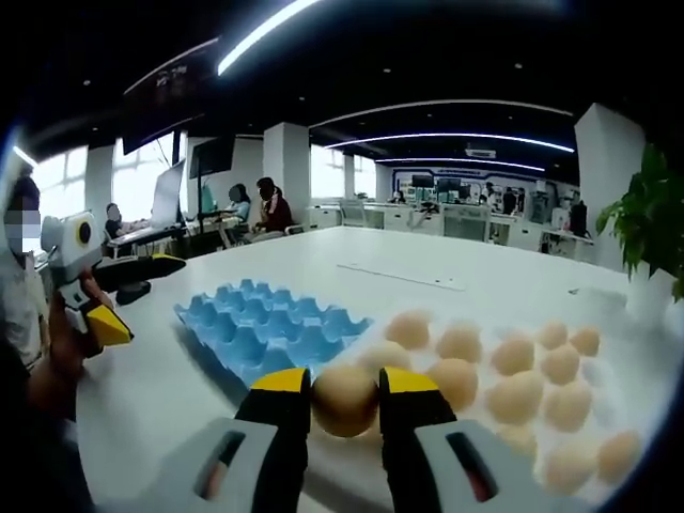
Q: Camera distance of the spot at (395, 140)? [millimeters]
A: 5022
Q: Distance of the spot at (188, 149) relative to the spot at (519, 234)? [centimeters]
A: 548.9
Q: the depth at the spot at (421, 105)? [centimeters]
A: 299.4
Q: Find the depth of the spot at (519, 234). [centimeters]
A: 189.1
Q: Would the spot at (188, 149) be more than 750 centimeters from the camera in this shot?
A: no
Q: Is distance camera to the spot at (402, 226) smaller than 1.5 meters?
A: no
